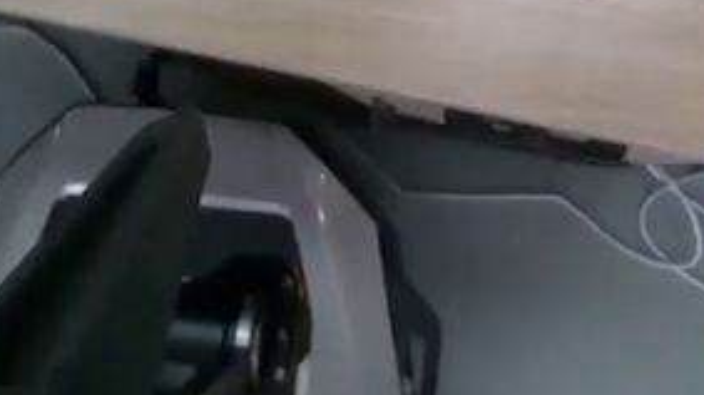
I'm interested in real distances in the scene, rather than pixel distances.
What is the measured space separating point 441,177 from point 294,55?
763mm

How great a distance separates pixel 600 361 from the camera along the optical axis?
3.584ft

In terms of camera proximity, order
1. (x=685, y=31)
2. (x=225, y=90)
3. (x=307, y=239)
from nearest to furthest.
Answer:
(x=685, y=31) < (x=307, y=239) < (x=225, y=90)

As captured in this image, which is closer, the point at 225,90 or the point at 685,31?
the point at 685,31

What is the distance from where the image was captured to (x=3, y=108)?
3.788 feet

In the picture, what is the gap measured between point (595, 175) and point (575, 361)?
258mm

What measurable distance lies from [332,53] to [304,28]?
17 mm

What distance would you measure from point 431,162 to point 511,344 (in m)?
0.273

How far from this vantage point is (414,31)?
0.363 meters

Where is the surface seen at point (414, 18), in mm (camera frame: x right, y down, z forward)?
(29, -80, 363)

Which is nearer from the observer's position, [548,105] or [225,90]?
[548,105]

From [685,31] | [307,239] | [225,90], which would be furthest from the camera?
[225,90]

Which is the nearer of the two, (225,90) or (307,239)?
(307,239)

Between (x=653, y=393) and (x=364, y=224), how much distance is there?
48.9cm

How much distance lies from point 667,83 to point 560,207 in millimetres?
766

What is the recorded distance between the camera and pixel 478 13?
0.359 m

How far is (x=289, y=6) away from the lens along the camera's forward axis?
371mm

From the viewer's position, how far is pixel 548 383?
1103 millimetres

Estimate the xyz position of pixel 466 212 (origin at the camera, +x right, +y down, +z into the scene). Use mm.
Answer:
(160, 21, 1116)

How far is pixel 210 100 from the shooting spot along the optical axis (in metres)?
1.109

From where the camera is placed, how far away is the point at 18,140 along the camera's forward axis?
115.4cm

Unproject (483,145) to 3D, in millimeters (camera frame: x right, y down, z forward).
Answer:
(183, -71, 1108)

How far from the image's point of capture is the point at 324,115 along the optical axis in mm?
1119
